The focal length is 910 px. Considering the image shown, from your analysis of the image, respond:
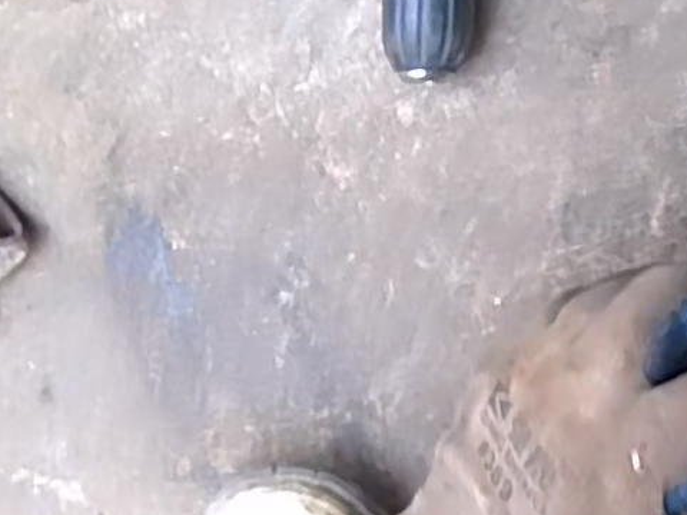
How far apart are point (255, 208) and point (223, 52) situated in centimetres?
7.8

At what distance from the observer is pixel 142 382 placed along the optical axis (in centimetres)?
46.6

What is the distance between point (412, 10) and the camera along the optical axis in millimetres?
374

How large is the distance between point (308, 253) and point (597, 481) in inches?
8.65

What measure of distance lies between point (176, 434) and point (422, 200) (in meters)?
0.17

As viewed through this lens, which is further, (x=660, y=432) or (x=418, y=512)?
(x=418, y=512)

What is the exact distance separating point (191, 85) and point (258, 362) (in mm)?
141

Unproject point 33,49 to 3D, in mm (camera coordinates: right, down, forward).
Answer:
(-156, -105, 443)

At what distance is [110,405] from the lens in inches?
18.56

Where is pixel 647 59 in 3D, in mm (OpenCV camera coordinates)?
(138, -91, 411)

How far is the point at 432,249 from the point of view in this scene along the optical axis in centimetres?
43.6

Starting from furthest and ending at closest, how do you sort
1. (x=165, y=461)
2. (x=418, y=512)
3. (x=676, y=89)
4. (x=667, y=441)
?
(x=165, y=461)
(x=676, y=89)
(x=418, y=512)
(x=667, y=441)

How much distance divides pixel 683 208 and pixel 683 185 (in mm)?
11

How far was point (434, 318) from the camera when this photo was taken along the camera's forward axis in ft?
1.45

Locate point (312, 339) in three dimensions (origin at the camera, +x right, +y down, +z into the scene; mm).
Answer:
(-15, 40, 450)

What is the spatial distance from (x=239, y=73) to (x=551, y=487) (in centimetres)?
25.6

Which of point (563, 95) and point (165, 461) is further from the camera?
point (165, 461)

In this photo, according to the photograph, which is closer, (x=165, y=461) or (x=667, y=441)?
(x=667, y=441)

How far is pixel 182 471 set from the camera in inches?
18.54

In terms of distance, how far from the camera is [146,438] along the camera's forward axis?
1.545 feet

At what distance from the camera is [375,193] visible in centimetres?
43.4

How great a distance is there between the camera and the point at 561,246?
42.8 cm

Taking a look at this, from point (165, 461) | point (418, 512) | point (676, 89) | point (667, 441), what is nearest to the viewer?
point (667, 441)
